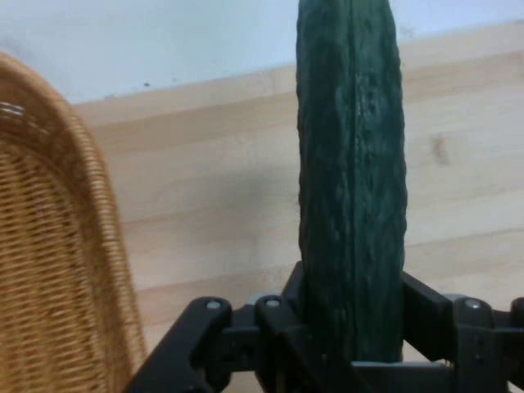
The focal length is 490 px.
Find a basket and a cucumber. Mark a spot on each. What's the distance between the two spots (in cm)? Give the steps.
Basket: at (71, 332), depth ≈ 32.5 cm
Cucumber: at (354, 192), depth ≈ 13.6 cm
Offset in the image plane ≈ 17.4 cm
Depth offset = 32.5 - 13.6 = 18.9 cm
Total distance = √(offset in the image plane² + depth offset²) = √(17.4² + 18.9²) = 25.7 cm
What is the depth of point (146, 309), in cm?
33.0
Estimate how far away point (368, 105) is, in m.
0.138
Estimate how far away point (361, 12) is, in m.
0.141
